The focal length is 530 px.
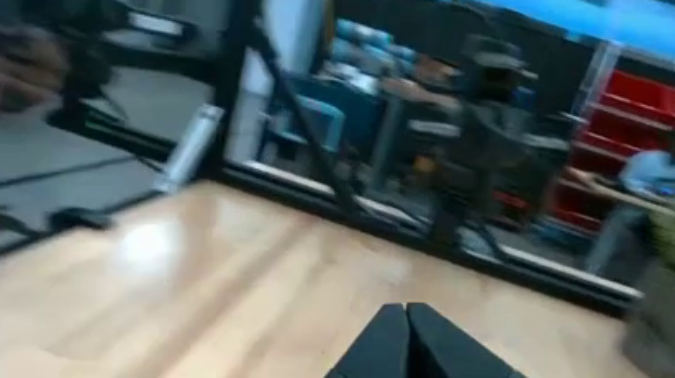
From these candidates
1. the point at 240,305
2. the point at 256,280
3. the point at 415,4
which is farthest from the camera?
the point at 415,4

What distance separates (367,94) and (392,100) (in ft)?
0.52

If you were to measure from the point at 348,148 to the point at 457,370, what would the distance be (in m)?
2.70

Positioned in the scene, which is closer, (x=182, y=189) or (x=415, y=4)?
(x=182, y=189)

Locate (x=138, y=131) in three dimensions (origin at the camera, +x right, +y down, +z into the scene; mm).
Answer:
(-313, -88, 847)

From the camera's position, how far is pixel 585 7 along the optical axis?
4.30 m

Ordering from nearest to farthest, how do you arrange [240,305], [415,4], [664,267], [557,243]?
1. [240,305]
2. [664,267]
3. [557,243]
4. [415,4]

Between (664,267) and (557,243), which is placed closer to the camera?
(664,267)

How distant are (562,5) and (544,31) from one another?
1.363 ft

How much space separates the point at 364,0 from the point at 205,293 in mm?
4178

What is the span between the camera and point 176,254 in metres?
0.53

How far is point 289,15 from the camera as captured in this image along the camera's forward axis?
15.657 feet

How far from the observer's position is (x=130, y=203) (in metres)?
0.62

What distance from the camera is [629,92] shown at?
396.8cm

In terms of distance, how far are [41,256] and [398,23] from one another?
4.10 meters

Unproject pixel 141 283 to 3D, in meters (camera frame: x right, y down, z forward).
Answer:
(-0.169, 0.082, 0.454)

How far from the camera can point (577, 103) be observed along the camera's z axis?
4064mm

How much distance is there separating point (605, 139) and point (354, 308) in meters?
3.96

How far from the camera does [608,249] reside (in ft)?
10.87

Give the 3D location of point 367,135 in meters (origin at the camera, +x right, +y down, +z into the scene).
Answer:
(0.156, -0.270, 2.729)

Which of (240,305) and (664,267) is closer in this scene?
(240,305)

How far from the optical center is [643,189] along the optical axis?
3.29 m

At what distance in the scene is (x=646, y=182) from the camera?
349.9 centimetres
